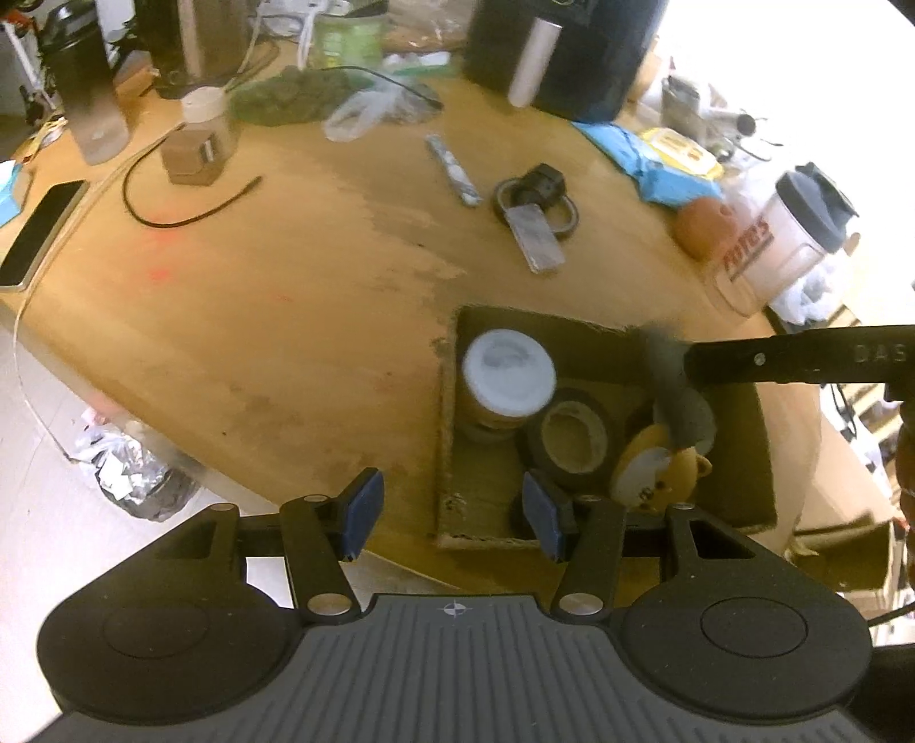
Prompt: To bring the shaker bottle at [802, 223] to the middle of the view, should the image content be dragged left or right?
Response: left

Prompt: Someone sees this photo reflected in a mirror. Which half, right or left, should they look at to find the shaker bottle at [802, 223]?
Response: left

Prompt: To keep a napkin apart from the cardboard box at [599, 359], which side of the photo, left or right, should it be placed on?
Response: left

